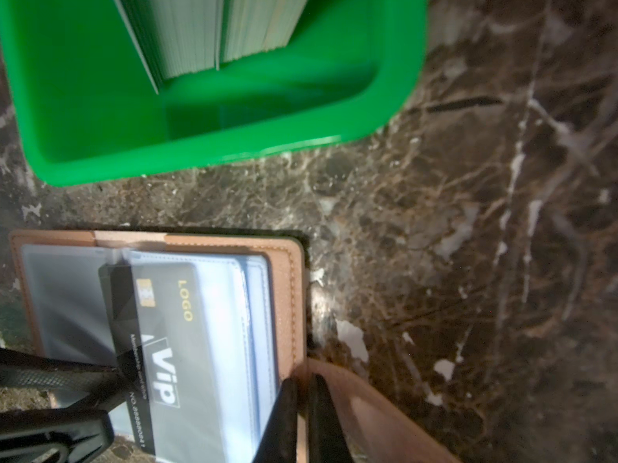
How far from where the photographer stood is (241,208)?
0.315 ft

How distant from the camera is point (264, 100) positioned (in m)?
0.087

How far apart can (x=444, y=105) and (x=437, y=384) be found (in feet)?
0.251

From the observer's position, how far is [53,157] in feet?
0.220

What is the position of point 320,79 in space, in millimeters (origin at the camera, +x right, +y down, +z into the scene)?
(3, -42, 80)

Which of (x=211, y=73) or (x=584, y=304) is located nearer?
(x=584, y=304)

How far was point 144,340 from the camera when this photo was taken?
0.109m

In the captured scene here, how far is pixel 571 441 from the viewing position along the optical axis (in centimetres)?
7.3

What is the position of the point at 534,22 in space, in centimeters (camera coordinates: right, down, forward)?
(5.2, -4.5, 6.4)

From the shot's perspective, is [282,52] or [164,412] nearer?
[282,52]

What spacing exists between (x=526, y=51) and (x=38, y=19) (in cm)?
12.1

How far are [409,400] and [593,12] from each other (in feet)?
0.338

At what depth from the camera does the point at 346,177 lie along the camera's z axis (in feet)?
0.271

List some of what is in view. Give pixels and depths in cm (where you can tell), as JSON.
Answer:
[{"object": "green tray", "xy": [212, 158]}, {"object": "tan card holder", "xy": [285, 288], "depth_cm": 8.9}]

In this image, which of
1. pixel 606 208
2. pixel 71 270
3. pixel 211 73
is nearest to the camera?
pixel 606 208

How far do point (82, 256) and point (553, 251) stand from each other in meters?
0.173

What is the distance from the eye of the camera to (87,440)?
0.093 m

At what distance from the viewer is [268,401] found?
0.305 feet
